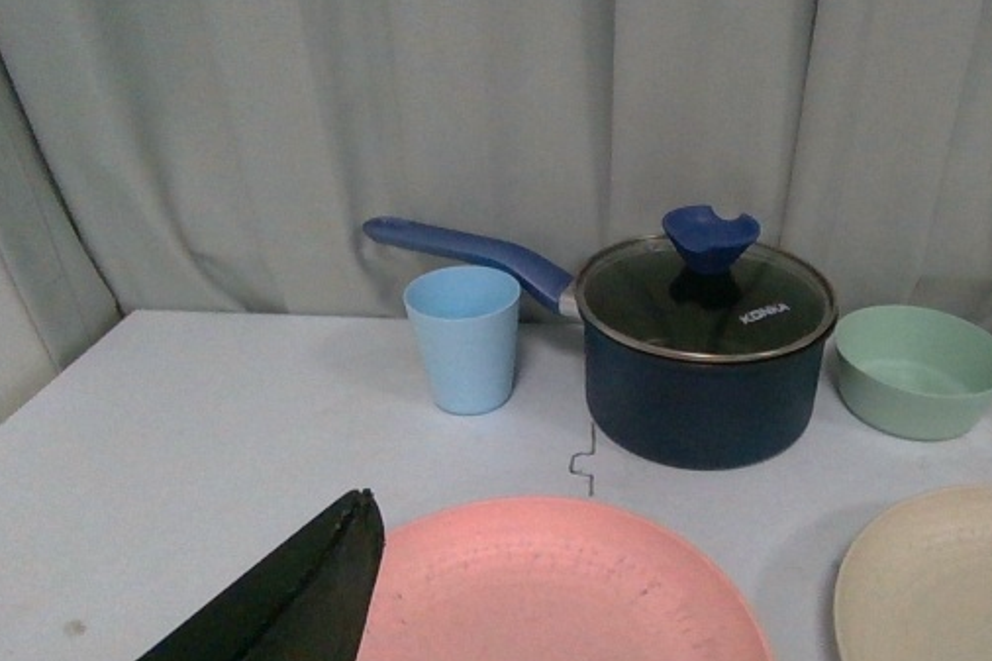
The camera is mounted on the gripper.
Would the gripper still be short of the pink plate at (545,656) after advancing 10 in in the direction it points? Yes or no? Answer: No.
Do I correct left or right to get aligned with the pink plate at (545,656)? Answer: Left.
